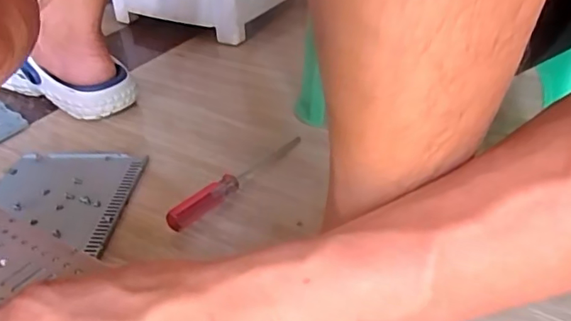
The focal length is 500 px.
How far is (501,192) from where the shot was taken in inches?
7.11

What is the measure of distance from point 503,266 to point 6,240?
23.1cm

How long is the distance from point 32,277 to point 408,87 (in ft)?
0.610

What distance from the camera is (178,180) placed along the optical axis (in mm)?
546

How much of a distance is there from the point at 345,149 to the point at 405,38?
0.058 meters

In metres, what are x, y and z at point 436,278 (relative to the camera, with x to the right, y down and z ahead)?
(0.050, 0.039, 0.168)

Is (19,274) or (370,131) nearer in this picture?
(370,131)

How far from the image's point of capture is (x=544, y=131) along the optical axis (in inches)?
7.90

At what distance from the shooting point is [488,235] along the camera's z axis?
0.173 m

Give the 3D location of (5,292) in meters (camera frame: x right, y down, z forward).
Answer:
(-0.125, 0.059, 0.226)

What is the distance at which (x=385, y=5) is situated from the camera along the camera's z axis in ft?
0.493

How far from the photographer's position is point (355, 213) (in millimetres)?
218

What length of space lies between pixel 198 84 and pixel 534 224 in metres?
0.712

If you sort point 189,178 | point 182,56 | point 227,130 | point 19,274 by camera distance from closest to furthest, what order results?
point 19,274 → point 189,178 → point 227,130 → point 182,56

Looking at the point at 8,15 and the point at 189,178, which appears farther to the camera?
the point at 189,178

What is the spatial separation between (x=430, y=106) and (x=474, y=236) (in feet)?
0.154

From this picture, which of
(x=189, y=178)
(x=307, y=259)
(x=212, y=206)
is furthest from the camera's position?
(x=189, y=178)

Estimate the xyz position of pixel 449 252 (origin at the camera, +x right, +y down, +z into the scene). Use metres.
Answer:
(0.055, 0.031, 0.170)

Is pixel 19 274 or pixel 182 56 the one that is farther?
pixel 182 56

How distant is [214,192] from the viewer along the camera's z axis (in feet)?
1.631

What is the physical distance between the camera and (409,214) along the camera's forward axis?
18.3cm

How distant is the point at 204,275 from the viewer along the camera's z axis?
0.170m

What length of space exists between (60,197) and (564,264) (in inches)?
18.77
